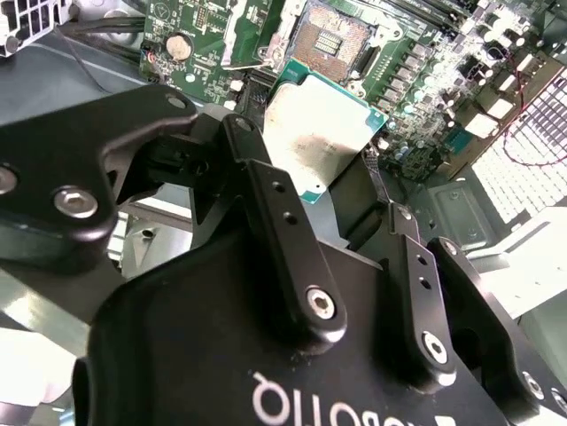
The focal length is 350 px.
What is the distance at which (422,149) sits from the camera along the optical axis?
0.354 meters

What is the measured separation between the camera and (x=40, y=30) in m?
0.256

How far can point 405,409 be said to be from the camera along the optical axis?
0.221 feet

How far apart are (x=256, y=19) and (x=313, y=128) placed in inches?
7.06

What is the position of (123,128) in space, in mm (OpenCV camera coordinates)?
(-39, -21, 87)

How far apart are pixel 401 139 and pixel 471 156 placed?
0.065 metres

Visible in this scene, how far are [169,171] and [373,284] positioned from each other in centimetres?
7.0

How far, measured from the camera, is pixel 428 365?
69mm

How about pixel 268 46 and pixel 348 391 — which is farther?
pixel 268 46

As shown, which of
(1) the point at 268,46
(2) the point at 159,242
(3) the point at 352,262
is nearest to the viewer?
(3) the point at 352,262

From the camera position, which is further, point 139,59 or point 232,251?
point 139,59

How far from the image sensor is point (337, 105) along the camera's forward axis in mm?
141

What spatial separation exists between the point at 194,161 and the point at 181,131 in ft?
0.034

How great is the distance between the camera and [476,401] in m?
0.076

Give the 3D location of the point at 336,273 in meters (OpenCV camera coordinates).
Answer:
(0.014, 0.015, 0.087)

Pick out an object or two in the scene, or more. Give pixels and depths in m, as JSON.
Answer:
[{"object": "cpu", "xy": [321, 129], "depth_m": 0.146}]

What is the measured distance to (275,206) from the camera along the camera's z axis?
85 mm

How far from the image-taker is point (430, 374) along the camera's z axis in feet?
0.227
